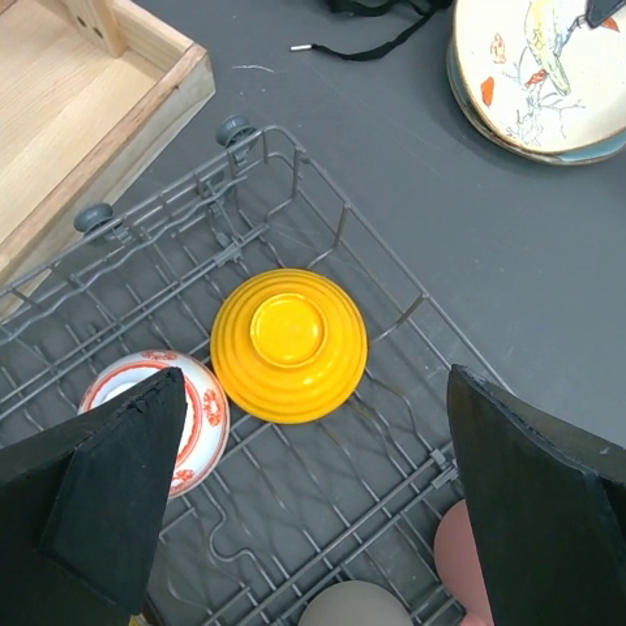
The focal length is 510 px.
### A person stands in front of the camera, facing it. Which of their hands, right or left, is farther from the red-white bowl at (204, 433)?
left

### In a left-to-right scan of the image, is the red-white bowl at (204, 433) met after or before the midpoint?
before

